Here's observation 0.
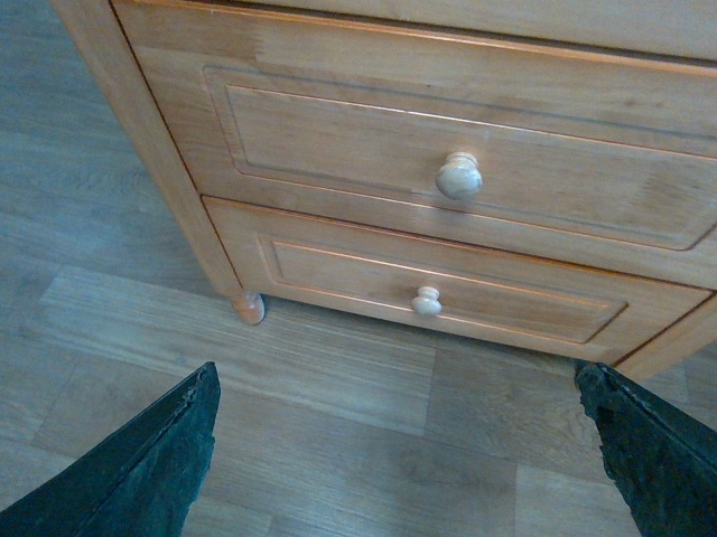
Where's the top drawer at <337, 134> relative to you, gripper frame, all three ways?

left 2.1 cm, up 1.2 cm, forward 18.3 cm

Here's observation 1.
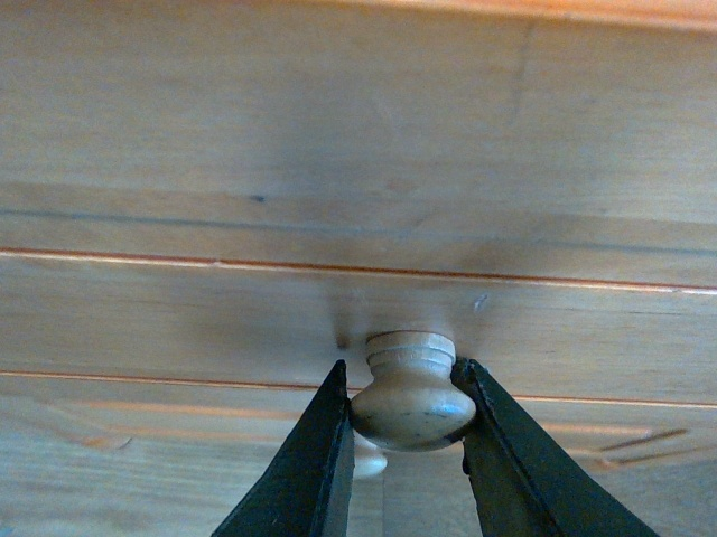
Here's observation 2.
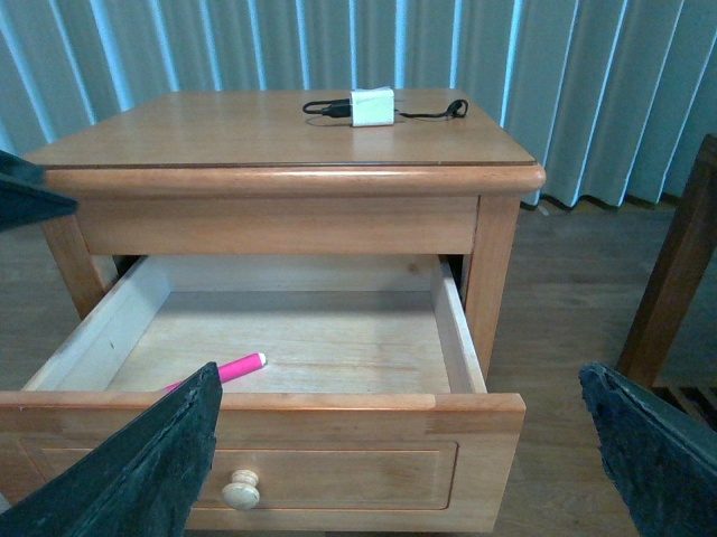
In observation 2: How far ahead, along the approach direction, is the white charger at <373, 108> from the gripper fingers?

44.0 cm

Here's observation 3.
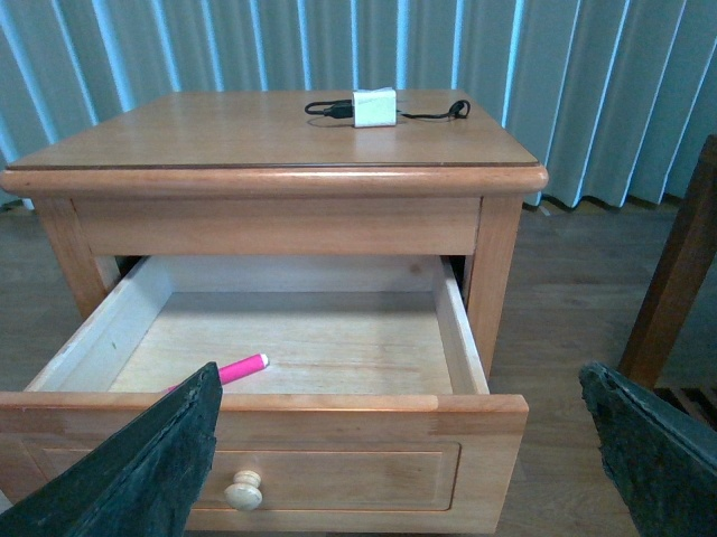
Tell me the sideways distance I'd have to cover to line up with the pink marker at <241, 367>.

left 12.4 cm

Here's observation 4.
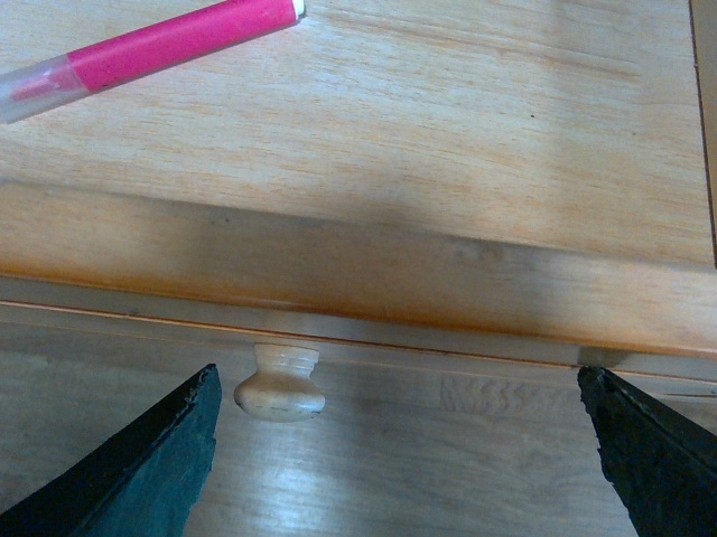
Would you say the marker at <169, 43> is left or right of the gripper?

left

